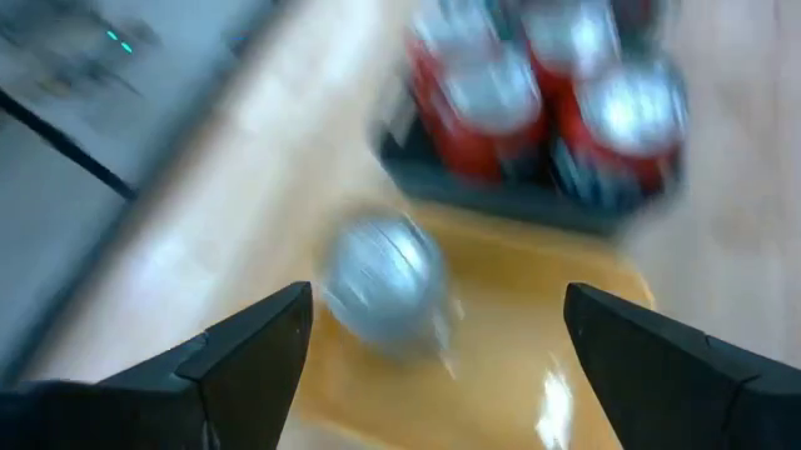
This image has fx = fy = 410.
How much up or down, in gripper terms, separates the jaws' aim from the can seen at (621, 119)? Report lengths in millimeters.
36 mm up

what's the forward distance to the can seen at (621, 119) from the fingertips along the approach axis
Report lengths in millimeters.
133 mm

does the tool need to go right to center on the can seen at (621, 119)
(Y/N)
Y

